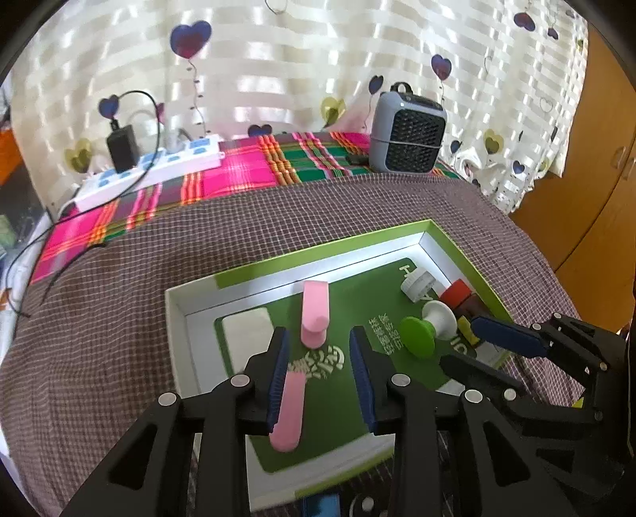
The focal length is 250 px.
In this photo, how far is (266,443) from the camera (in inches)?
4.74

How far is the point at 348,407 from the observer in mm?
141

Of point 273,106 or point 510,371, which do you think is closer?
point 510,371

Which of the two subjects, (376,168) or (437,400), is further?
(376,168)

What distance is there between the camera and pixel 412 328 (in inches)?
6.16

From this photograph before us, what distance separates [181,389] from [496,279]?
12.34 inches

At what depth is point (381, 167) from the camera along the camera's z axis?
1.050 ft

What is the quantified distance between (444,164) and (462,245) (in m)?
0.278

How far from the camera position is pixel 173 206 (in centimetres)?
25.2

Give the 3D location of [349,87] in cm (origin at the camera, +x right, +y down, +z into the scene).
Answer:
(6.1, -33.4, 35.3)

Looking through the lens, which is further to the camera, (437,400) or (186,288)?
(186,288)

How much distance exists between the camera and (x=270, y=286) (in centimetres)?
18.9

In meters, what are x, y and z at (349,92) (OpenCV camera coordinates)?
(0.060, -0.329, 0.363)

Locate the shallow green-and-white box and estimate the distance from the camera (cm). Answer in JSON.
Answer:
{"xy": [449, 242], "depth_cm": 20.5}

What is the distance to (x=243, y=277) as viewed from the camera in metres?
0.171

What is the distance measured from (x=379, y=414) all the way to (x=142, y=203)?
13.68 inches

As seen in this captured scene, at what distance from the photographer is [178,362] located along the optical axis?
122mm

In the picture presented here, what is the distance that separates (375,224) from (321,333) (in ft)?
0.499
